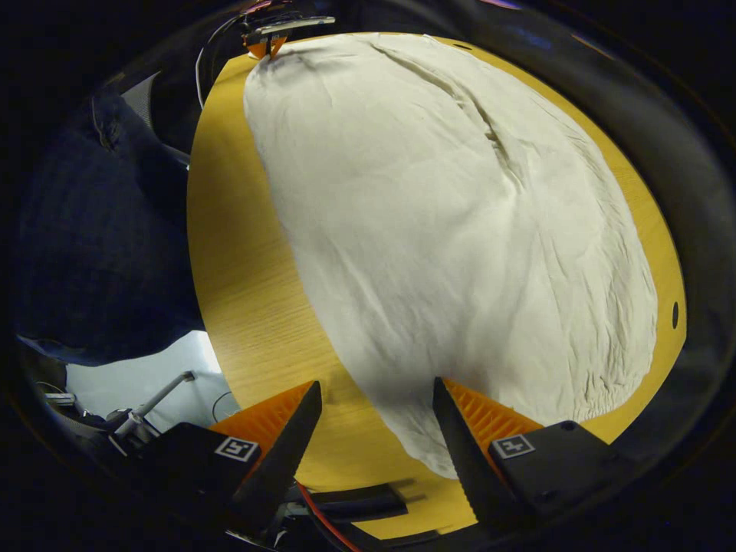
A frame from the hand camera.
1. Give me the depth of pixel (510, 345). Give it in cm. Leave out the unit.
12.5
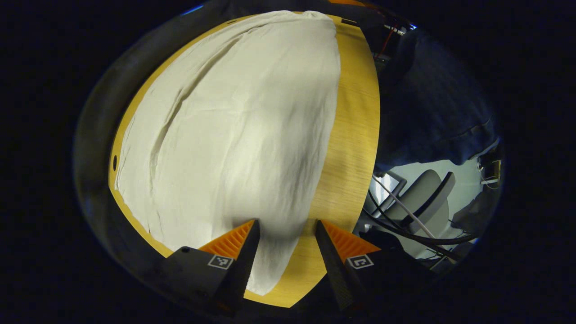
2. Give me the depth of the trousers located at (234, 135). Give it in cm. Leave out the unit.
14.5
